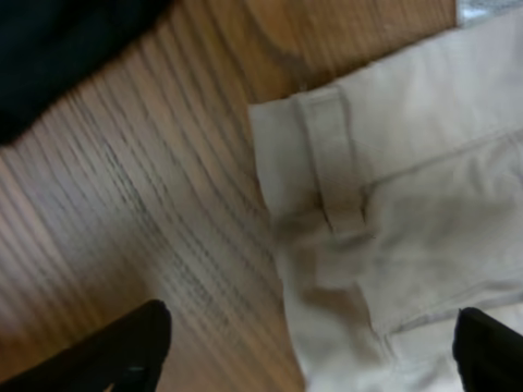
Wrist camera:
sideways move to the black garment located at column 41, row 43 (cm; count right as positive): -9.1
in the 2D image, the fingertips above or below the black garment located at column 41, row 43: below
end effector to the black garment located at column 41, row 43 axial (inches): 2.2
